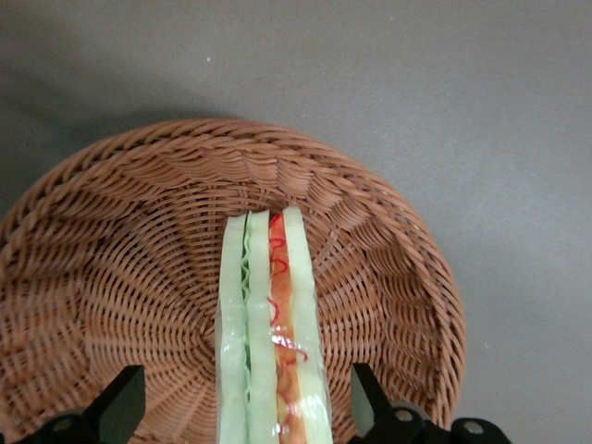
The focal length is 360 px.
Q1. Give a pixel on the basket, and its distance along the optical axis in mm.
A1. 112,232, 231 millimetres

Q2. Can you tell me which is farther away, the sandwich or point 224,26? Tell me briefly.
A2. Looks like point 224,26.

